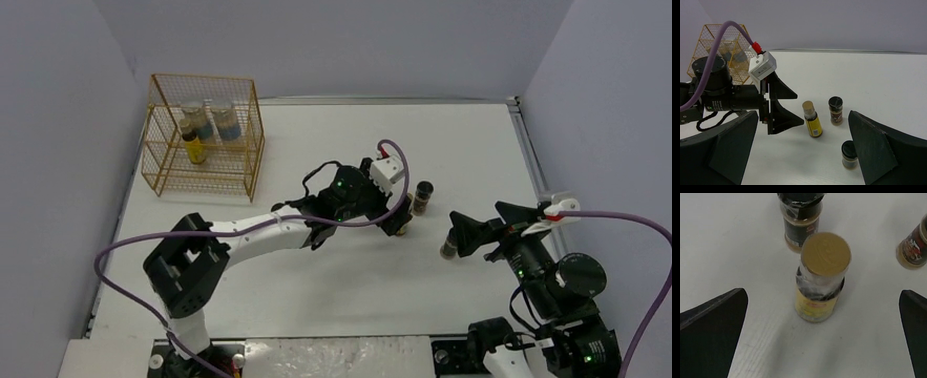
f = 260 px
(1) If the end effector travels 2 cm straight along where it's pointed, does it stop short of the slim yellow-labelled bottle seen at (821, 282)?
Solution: No
